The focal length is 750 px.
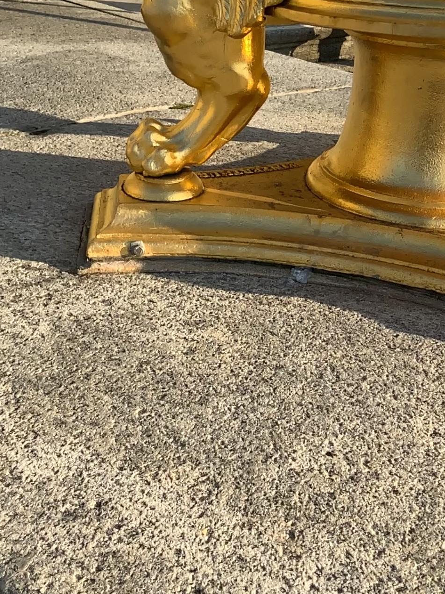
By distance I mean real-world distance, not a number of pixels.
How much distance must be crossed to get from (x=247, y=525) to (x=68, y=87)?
4.67 ft

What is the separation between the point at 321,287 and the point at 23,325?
1.15 feet

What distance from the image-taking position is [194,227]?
0.95 m

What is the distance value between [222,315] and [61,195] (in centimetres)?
44

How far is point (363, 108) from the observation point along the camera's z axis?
0.97 metres

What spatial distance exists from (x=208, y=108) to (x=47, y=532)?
1.91ft

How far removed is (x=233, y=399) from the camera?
71 centimetres

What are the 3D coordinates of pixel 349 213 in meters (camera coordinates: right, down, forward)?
(0.16, -0.10, 0.94)

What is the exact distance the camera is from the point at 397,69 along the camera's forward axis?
897 millimetres

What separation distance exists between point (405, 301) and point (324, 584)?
430 mm

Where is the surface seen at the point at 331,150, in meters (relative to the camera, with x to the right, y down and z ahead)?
(0.15, -0.20, 1.03)

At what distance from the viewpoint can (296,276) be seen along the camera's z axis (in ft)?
3.02

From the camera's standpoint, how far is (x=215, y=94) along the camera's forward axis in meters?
0.94

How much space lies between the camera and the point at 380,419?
68cm

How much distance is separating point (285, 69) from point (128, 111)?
692 millimetres

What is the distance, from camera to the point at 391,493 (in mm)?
598

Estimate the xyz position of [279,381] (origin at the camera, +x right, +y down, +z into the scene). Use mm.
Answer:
(56, 84, 736)

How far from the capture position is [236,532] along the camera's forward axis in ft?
1.85
